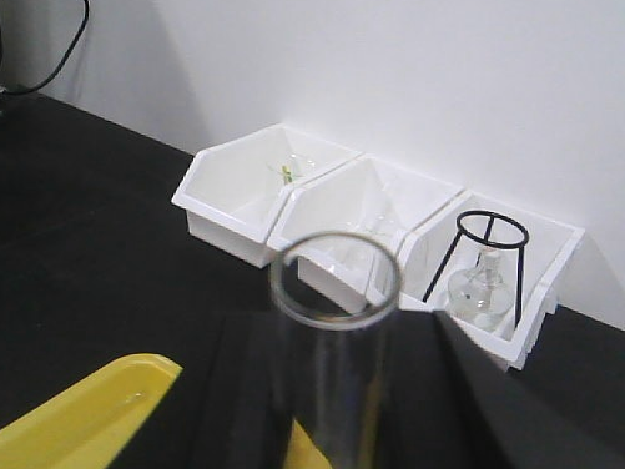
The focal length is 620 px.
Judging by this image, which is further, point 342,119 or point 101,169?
point 101,169

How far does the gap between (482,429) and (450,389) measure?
0.047ft

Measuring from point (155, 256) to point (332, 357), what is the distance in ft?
2.451

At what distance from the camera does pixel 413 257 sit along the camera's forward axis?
0.702 metres

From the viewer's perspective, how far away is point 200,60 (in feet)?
3.356

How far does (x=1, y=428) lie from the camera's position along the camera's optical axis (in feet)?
1.810

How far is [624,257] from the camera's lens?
0.756 meters

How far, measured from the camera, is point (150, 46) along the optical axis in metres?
1.074

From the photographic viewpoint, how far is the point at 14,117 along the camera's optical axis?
3.848 feet

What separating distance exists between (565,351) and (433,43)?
41.5 cm

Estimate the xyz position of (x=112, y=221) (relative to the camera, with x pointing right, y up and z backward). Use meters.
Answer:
(-0.280, 0.019, -0.878)

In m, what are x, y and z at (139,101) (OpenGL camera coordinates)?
(-0.321, 0.247, -1.140)

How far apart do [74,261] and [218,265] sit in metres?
0.176

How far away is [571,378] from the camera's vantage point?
694 millimetres

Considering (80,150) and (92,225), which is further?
(80,150)

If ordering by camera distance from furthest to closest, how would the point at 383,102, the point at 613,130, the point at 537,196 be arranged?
1. the point at 383,102
2. the point at 537,196
3. the point at 613,130

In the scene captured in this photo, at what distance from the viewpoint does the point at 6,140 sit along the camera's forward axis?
3.554 feet

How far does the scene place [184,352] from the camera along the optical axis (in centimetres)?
65.7

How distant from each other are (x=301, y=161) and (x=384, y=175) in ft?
0.481

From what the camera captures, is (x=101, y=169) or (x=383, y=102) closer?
(x=383, y=102)

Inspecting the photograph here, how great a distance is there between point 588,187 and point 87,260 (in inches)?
24.60

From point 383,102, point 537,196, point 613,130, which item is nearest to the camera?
point 613,130

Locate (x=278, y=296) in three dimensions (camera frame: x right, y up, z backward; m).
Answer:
(-0.005, -0.010, -0.096)
